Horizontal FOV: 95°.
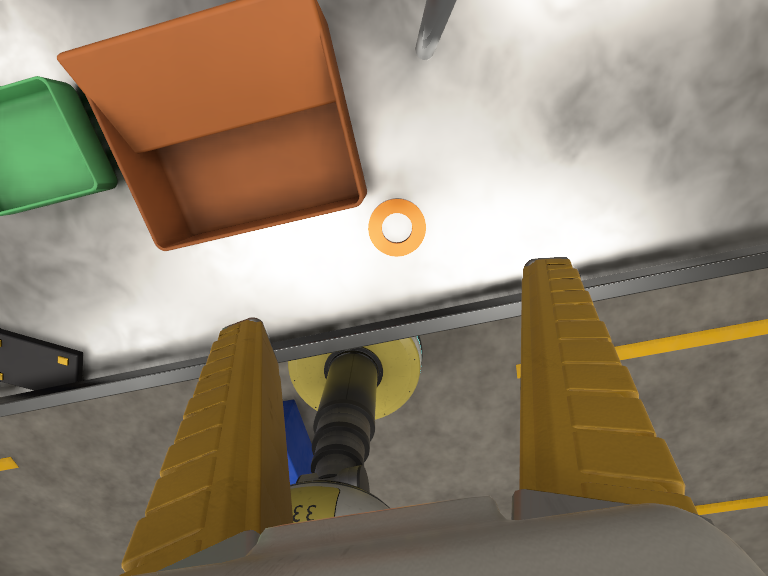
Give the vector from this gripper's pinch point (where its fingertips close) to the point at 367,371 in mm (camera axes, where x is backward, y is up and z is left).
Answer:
(-895, -241, 55)

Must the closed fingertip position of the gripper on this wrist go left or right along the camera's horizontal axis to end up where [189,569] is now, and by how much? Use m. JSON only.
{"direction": "left", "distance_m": 0.031}

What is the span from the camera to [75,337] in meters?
0.476

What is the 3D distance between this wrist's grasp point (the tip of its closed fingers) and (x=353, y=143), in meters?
0.244

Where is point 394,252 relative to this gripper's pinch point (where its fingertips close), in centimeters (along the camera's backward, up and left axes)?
(-25.2, 5.6, -0.8)

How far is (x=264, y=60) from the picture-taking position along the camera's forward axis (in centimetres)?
30.2

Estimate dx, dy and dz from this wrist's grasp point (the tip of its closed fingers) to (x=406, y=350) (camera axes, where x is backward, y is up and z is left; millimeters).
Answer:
(-971, -191, -69)

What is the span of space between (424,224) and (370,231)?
0.209 feet

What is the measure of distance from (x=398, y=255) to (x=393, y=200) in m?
0.065

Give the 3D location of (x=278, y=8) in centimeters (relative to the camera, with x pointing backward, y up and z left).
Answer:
(-27.7, 22.1, 8.3)

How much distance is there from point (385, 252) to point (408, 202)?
2.53 inches

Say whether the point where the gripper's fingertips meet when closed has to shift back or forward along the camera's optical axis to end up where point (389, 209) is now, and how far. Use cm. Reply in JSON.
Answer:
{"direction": "forward", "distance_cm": 23.4}

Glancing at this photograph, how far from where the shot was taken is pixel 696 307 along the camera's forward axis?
4.467 ft

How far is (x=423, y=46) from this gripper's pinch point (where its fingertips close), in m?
0.279

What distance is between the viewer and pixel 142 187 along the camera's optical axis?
35.1 cm

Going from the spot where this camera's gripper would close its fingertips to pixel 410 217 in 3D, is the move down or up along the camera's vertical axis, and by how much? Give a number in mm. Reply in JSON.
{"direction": "up", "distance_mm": 95}

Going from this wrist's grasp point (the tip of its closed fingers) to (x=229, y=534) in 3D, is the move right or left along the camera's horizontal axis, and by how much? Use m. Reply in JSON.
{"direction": "left", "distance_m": 0.032}

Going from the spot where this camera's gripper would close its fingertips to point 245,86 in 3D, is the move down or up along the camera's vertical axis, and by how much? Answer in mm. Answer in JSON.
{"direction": "up", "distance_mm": 195}

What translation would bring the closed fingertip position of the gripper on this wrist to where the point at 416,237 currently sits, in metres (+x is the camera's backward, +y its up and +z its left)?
(-0.245, 0.073, -0.034)

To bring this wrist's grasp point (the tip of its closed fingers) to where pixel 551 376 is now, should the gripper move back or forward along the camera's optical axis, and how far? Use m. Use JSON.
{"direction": "back", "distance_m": 0.087}
